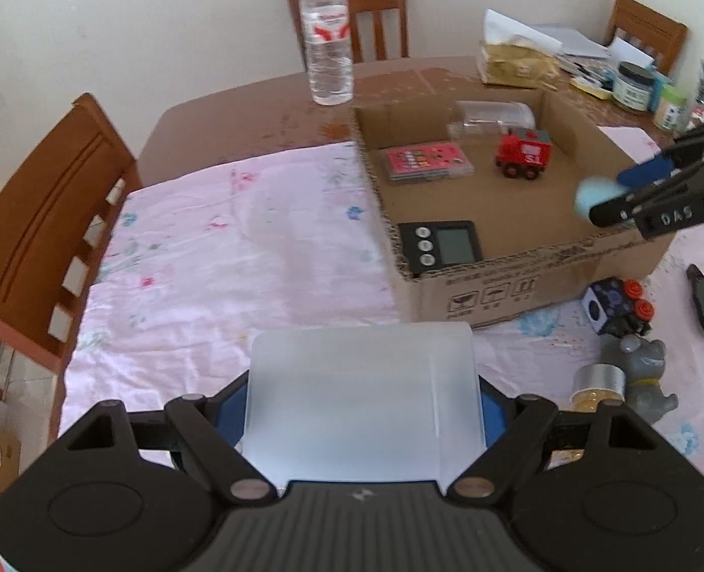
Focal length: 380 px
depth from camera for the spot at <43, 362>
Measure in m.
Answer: The depth is 0.336 metres.
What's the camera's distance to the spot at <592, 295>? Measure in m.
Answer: 0.259 metres or so.
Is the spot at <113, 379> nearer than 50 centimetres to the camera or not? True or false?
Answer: true
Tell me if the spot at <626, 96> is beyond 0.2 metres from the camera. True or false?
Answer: true
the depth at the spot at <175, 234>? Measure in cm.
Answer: Maybe 38.1 centimetres.
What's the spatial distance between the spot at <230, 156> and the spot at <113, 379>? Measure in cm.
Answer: Roughly 32.2 centimetres.
